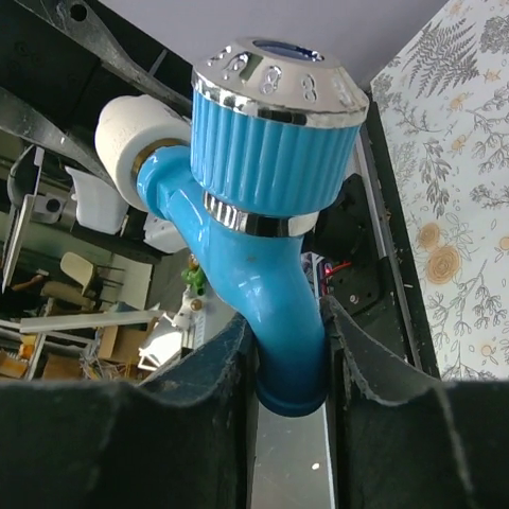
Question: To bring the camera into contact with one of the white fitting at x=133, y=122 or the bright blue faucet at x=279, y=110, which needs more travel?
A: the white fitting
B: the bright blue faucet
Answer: A

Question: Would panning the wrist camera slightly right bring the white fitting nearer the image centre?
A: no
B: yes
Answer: A

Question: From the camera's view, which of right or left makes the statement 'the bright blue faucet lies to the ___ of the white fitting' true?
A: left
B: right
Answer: B

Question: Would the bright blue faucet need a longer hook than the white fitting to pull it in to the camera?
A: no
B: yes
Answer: A

